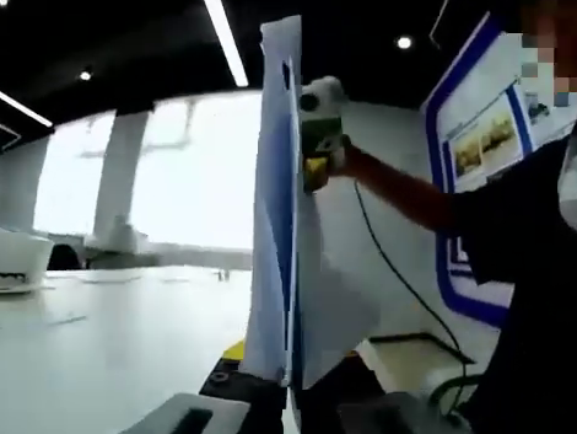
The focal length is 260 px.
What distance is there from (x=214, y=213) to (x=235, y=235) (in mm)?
322

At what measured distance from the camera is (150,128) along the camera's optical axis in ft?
9.182

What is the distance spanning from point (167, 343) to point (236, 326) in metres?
0.183

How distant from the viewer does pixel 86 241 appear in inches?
79.69

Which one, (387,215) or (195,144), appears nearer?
(387,215)

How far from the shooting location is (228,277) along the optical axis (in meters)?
1.418

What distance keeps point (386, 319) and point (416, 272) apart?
1.735 ft

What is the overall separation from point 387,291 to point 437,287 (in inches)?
19.46

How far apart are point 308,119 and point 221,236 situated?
2359 millimetres

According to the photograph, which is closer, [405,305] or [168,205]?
[405,305]

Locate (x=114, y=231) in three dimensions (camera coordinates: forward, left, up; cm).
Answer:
(207.3, 165.6, -14.7)

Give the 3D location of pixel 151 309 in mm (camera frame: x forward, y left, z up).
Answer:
(572, 352, -239)

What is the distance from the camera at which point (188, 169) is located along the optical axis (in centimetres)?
267.7

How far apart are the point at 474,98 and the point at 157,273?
2.464 m

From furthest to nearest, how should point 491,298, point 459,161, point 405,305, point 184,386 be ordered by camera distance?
point 405,305 > point 459,161 > point 491,298 > point 184,386

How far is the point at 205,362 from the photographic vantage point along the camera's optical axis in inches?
12.90

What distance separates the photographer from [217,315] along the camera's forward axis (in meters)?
0.606

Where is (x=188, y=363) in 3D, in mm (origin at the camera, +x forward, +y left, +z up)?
(313, 144, -213)

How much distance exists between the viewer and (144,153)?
2745 millimetres

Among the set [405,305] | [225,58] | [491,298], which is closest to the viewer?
[491,298]

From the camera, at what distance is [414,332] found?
2.136 meters

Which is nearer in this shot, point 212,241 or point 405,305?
point 405,305

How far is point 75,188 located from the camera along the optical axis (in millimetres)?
2722
